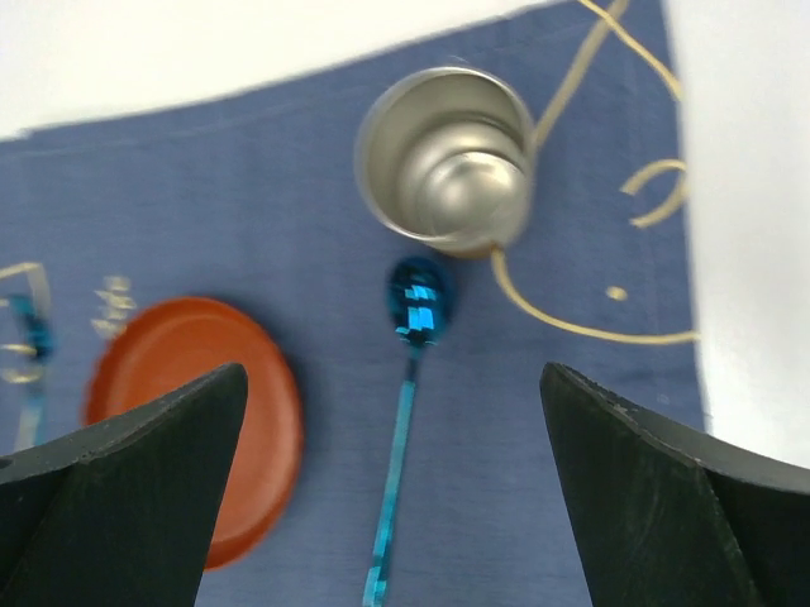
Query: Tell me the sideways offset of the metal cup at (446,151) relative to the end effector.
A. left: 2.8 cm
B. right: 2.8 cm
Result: B.
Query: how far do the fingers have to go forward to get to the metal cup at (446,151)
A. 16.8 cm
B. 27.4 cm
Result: A.
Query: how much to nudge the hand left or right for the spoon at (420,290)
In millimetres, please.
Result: Right: 13 mm
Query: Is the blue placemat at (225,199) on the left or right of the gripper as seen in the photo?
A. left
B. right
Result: A.
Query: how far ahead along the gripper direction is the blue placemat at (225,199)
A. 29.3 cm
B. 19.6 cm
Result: B.
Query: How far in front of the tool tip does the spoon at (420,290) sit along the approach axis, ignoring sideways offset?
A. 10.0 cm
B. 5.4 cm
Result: A.
